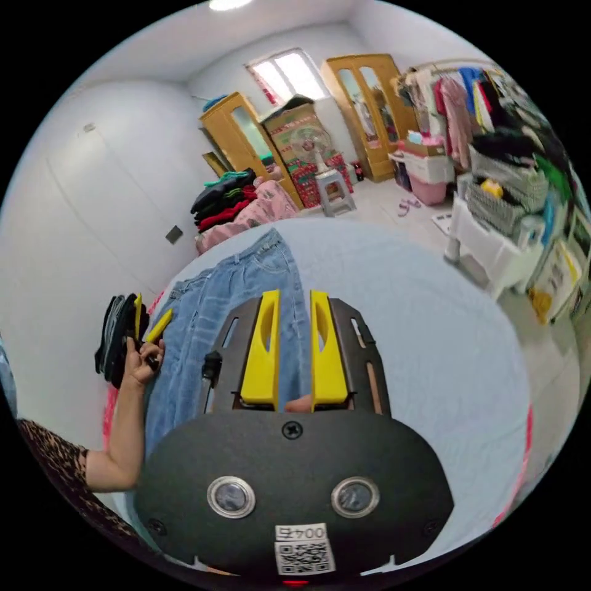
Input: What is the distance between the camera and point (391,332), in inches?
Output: Close to 7.4in.
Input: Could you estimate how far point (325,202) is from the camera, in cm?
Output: Looks like 186.4cm.
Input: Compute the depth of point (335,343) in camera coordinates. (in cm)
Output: About 8.1cm.
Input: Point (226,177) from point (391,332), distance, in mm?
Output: approx 1670mm
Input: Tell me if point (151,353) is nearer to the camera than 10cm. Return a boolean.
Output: false
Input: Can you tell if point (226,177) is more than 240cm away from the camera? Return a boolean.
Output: false
